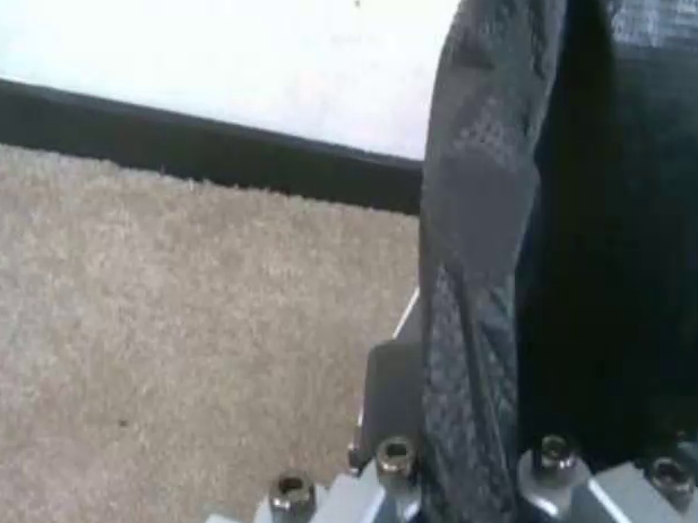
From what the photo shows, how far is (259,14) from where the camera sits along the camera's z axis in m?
0.47

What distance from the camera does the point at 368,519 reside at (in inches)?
3.39

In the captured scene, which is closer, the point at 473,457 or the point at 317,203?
the point at 473,457

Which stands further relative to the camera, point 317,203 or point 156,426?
point 317,203

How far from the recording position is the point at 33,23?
19.17 inches

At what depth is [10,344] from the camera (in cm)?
46.1

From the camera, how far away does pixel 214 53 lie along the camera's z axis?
49.7 cm

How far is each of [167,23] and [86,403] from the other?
241 mm

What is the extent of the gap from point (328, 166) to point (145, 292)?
0.19 metres

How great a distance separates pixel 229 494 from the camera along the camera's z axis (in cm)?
42.8

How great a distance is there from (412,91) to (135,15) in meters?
0.24

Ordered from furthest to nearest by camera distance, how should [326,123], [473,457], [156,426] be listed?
[326,123] → [156,426] → [473,457]

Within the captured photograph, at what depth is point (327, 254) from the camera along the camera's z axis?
0.56 m

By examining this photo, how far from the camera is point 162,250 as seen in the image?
0.53 m

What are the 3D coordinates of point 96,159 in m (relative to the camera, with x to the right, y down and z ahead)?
(-0.243, -0.074, 0.563)

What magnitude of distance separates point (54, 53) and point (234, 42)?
15.7 centimetres

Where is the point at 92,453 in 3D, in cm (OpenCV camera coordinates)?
(-19.1, 10.8, 42.8)

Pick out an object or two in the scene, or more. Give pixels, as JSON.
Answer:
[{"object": "film", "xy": [470, 403]}]
